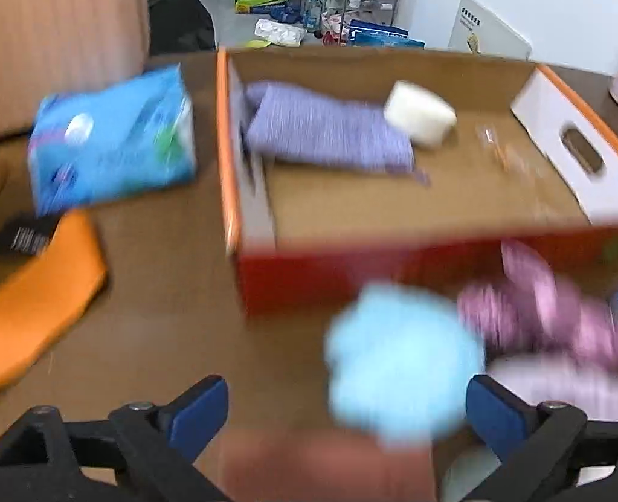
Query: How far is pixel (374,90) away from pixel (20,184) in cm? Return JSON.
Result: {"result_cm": 33.0}
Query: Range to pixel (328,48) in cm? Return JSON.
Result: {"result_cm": 37.4}
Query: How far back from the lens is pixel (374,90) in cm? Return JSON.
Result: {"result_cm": 40.0}
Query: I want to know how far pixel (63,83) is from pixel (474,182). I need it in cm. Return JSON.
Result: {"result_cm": 37.5}
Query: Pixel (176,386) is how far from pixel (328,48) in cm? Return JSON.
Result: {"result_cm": 30.4}
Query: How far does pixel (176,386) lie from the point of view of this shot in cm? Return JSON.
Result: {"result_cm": 23.6}
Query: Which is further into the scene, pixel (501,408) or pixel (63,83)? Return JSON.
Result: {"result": "pixel (63,83)"}
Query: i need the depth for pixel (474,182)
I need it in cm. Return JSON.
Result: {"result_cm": 36.5}
